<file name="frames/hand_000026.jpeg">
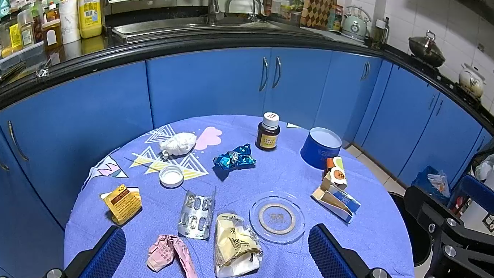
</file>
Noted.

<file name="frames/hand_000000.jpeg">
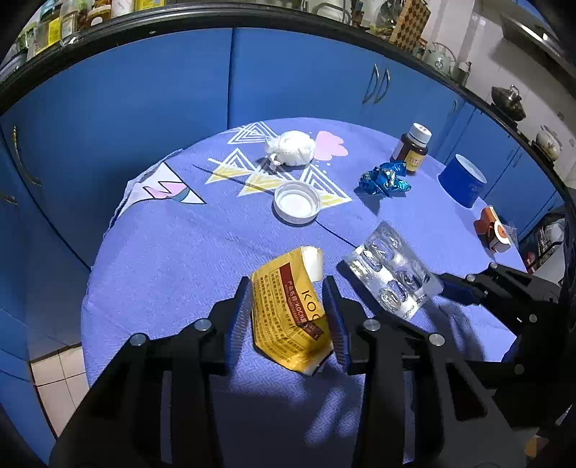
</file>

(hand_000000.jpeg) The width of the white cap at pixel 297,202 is 4 centimeters.
